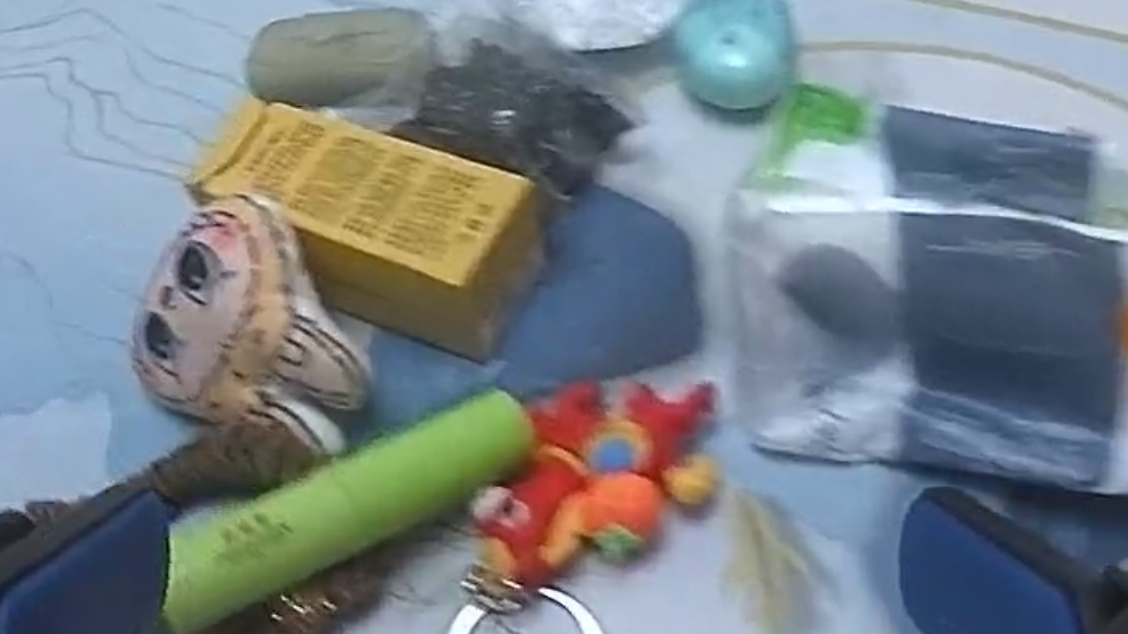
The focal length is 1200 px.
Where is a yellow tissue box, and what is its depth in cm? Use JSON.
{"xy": [420, 245], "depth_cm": 25.2}
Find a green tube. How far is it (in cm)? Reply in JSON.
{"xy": [233, 556], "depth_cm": 20.9}
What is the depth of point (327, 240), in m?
0.257
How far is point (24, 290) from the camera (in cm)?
29.7
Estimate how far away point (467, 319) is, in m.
0.255
